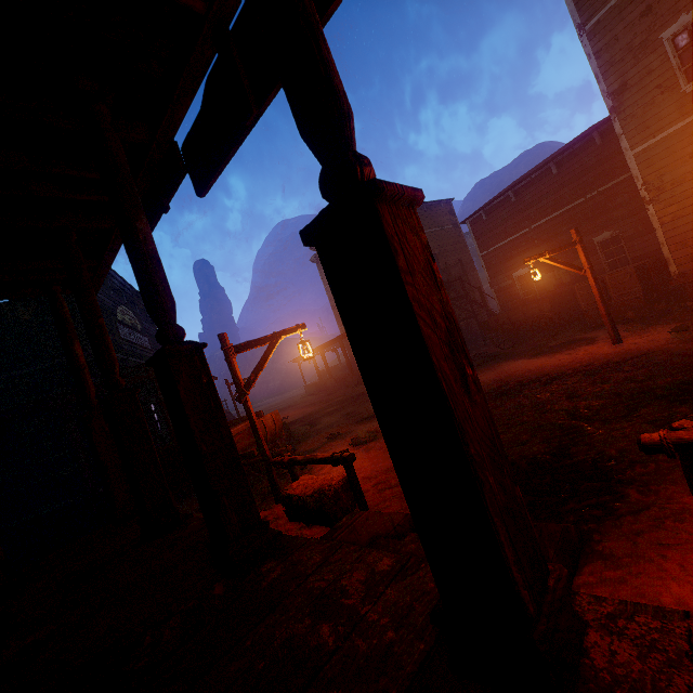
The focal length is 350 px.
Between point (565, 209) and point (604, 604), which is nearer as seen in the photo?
point (604, 604)

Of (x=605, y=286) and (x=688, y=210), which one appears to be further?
(x=605, y=286)

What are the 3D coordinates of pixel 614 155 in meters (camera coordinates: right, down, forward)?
(10.05, -7.17, 13.00)

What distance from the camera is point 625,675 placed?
3.36 feet

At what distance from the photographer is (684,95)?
9.09m

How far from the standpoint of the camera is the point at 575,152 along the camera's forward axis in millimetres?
14039

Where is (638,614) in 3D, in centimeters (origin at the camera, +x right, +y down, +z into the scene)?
(100, 92, 118)

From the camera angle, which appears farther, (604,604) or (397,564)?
(397,564)

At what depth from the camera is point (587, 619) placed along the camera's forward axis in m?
1.23

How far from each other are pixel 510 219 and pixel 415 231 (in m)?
18.8

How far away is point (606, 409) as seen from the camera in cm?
548

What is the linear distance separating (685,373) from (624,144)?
8411 mm

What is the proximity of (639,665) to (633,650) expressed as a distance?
2.0 inches

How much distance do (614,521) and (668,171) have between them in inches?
453

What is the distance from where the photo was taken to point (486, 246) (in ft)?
61.7

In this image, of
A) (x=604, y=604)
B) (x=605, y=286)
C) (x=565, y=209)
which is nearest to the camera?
(x=604, y=604)

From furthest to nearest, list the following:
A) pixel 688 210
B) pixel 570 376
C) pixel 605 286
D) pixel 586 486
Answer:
pixel 605 286, pixel 688 210, pixel 570 376, pixel 586 486

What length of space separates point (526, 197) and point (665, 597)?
17627 mm

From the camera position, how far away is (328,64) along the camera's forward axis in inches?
47.6

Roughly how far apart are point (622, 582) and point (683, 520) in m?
0.89

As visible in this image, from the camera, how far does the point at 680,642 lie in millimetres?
1053

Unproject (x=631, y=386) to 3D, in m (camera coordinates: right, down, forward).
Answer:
(5.00, 0.69, 6.07)

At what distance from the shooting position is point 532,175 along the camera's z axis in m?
15.7
